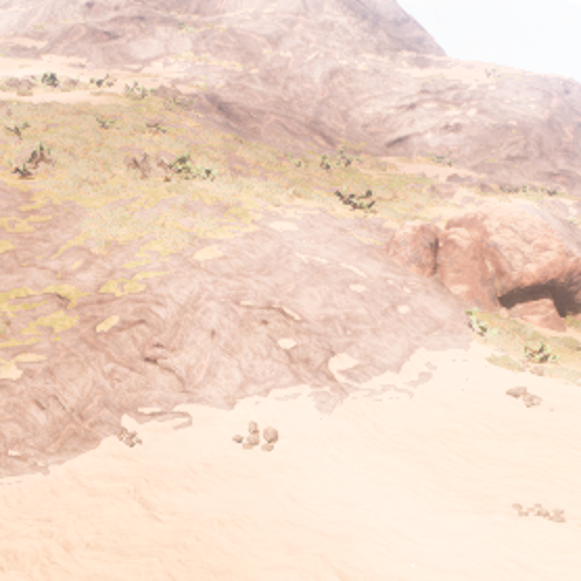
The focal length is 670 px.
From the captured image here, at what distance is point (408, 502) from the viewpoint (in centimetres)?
897

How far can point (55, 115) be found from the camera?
821 inches

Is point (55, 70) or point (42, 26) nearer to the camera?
point (55, 70)

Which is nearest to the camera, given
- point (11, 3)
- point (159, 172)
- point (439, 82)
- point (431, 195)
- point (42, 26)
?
point (159, 172)

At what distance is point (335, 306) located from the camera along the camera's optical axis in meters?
14.3

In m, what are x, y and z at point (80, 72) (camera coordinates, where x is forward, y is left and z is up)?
(32.51, 9.96, 9.98)

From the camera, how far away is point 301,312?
1359 cm

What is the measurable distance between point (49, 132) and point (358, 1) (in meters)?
35.9

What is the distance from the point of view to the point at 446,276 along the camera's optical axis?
1767cm

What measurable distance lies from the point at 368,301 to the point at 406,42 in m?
39.5

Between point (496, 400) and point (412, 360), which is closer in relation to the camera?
point (496, 400)

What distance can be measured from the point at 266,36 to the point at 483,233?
86.5 feet

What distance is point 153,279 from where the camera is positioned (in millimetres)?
12850

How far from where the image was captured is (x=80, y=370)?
34.7 ft

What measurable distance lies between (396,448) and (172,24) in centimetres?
3604

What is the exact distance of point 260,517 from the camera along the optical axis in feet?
26.9

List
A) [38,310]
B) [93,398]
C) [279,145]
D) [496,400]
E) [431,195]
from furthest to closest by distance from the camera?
1. [279,145]
2. [431,195]
3. [496,400]
4. [38,310]
5. [93,398]

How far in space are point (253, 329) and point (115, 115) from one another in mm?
12724

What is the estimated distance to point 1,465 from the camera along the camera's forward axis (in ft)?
28.2

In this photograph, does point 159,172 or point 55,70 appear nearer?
point 159,172

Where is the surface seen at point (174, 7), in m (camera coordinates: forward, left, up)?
(45.12, 7.61, 17.06)

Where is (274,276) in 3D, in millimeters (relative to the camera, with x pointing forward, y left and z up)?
(14243, 396, 209)

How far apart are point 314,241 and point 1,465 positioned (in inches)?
381
